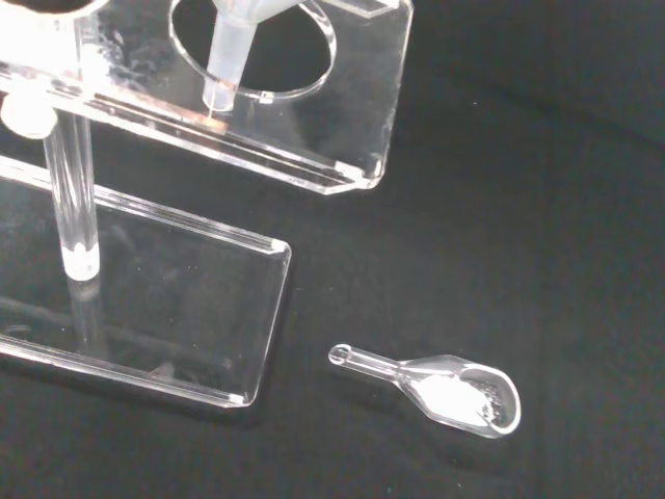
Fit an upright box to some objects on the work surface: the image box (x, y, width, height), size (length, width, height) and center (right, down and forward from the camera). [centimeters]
glass weighing scoop: [328, 344, 193, 95], [10.3, 3.1, 2.5], [5.0, 7.1, 33.4] cm

